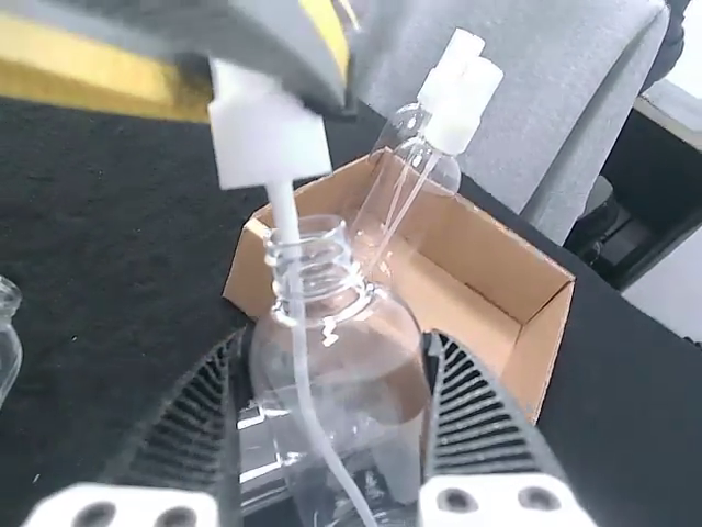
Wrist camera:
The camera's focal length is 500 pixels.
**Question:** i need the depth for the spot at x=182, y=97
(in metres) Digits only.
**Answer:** 0.102

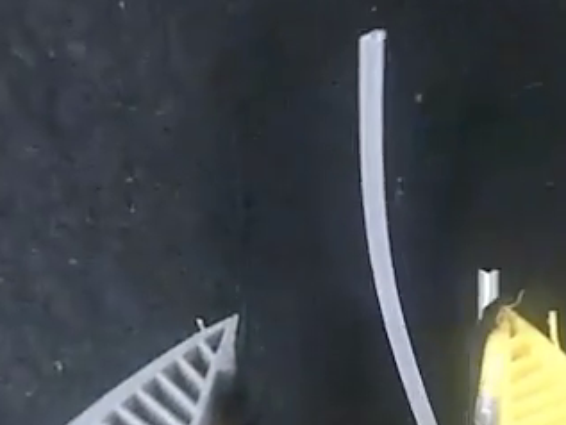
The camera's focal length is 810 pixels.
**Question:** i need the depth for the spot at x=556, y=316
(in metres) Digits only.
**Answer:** 0.155

